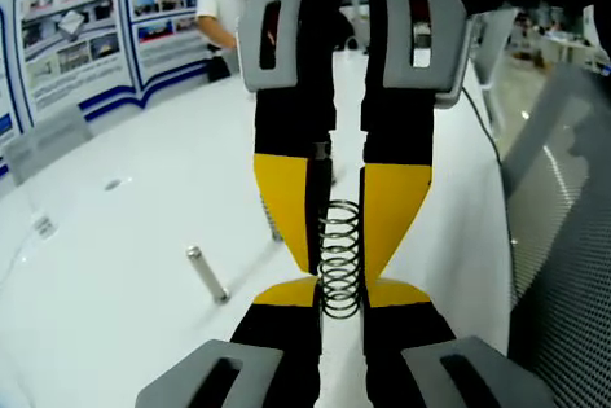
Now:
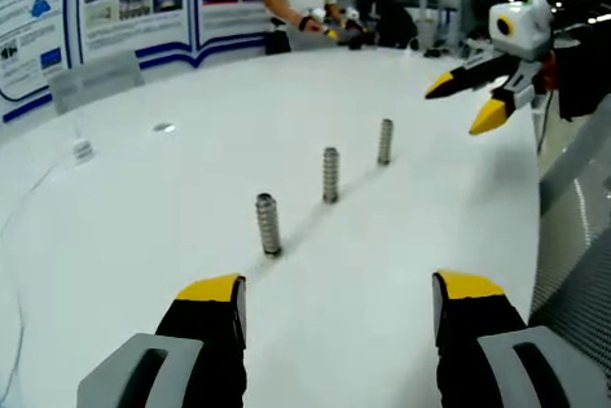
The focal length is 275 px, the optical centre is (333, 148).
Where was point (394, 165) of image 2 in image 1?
[342, 182]
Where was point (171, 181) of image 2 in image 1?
[128, 243]
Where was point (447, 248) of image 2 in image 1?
[407, 262]
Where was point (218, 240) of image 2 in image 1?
[179, 298]
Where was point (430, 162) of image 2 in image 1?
hidden
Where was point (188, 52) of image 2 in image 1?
[132, 94]
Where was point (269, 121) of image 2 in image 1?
[213, 158]
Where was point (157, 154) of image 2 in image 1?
[111, 215]
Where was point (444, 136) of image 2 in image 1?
hidden
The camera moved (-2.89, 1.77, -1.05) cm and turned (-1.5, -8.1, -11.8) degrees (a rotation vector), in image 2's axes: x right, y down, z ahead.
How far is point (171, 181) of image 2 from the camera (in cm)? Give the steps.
Same point in image 1: (128, 243)
Lens distortion: too large to triangulate
Depth by eye: about 30.2 cm
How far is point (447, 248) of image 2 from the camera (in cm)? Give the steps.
Same point in image 1: (407, 262)
Lens distortion: too large to triangulate
Depth by eye: about 21.9 cm
